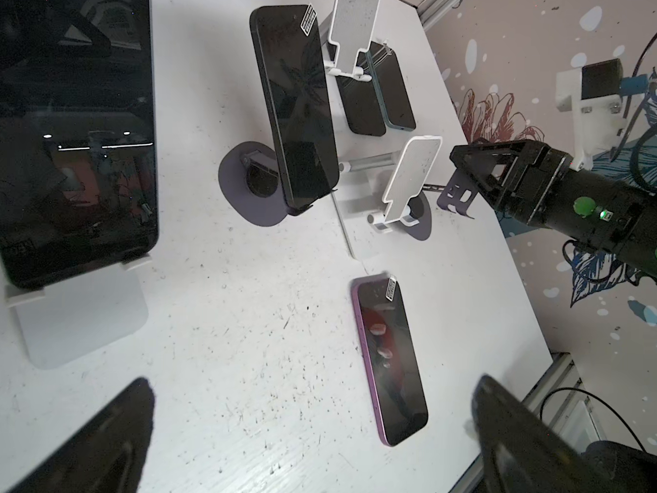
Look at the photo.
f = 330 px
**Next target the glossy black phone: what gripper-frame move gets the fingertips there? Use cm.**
Left 10.8 centimetres, up 5.9 centimetres, forward 7.3 centimetres.

